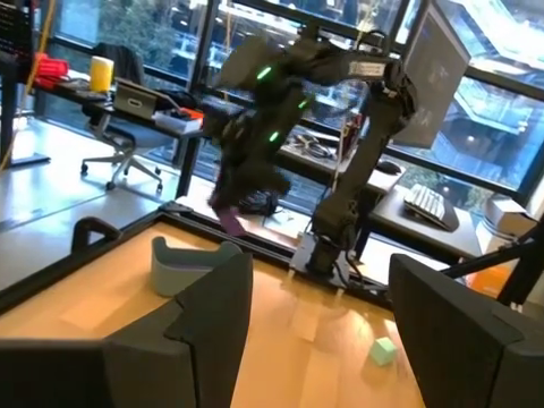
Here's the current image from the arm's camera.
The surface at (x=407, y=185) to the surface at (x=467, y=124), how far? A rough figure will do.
A straight line from the surface at (x=407, y=185) to the surface at (x=467, y=124) would be 2.0 m long.
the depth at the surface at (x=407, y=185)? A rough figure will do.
The picture puts the surface at (x=407, y=185) at a depth of 1.6 m.
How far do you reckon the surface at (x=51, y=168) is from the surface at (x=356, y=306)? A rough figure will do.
The real-world distance between the surface at (x=51, y=168) and the surface at (x=356, y=306) is approximately 3.0 m.
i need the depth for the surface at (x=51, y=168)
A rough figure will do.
The distance from the camera to the surface at (x=51, y=168) comes out to 3.0 m.
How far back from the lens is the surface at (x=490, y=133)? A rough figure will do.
The surface at (x=490, y=133) is at a depth of 3.1 m.
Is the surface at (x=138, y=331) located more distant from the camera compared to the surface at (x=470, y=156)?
Nope.
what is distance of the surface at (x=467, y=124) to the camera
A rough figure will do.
From where the picture was taken, the surface at (x=467, y=124) is about 3.2 m away.
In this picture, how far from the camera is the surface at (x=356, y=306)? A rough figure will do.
The camera is separated from the surface at (x=356, y=306) by 0.7 m.
